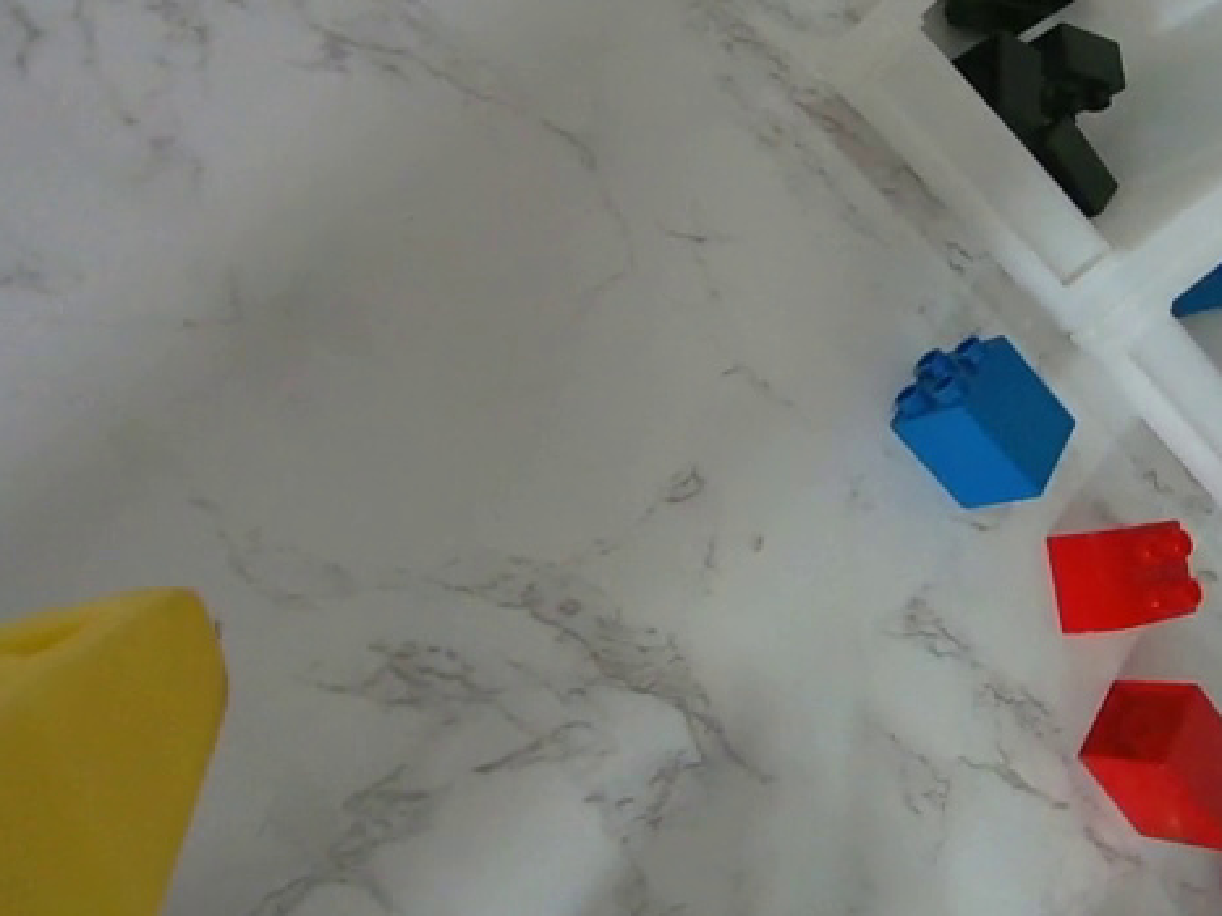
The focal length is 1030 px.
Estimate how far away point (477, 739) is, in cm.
22.8
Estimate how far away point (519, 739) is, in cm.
23.3
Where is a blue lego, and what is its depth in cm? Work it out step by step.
Pixel: (979, 414)
Opposite edges: (924, 355), (1043, 491)
Apparent size = sqrt((1043 - 924)^2 + (491 - 355)^2) = 181 px
Real size: about 5.3 cm
Distance from the camera = focal length * real size / apparent size = 1030 * 5.3 / 181 = 30.2 cm
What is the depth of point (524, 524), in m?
0.246
